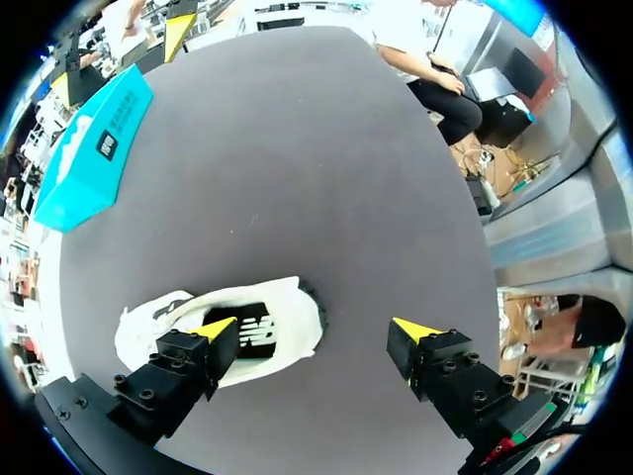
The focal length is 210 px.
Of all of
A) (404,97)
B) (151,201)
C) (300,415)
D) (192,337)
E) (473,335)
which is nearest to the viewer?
(192,337)

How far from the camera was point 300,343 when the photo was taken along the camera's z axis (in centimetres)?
13.2

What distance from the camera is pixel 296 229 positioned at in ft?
0.842

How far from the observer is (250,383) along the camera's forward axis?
0.678 ft

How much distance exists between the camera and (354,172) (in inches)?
10.97

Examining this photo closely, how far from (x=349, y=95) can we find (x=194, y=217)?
34.7 cm

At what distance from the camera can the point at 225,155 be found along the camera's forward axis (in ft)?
0.933

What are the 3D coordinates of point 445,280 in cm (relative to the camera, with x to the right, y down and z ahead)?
(17.9, 5.3, 24.3)

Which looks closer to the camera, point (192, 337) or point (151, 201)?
point (192, 337)

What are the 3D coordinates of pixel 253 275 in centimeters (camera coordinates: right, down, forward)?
(-7.3, 4.0, 24.1)

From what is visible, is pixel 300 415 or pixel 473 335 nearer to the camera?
pixel 300 415

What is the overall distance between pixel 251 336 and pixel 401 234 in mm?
216

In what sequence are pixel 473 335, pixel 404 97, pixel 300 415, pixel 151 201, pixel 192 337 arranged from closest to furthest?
pixel 192 337, pixel 300 415, pixel 473 335, pixel 151 201, pixel 404 97

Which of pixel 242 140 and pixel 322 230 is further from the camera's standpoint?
pixel 242 140

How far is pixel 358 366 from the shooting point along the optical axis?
8.51 inches

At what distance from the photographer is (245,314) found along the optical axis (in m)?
0.196

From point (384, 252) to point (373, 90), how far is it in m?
0.334

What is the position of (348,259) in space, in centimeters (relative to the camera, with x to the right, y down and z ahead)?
(4.1, 2.1, 24.9)

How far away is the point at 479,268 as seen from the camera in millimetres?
248

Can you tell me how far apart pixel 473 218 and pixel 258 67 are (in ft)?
1.802

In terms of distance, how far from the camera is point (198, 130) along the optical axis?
0.988 feet

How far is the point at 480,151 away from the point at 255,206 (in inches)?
76.72

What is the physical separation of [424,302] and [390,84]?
1.443 ft
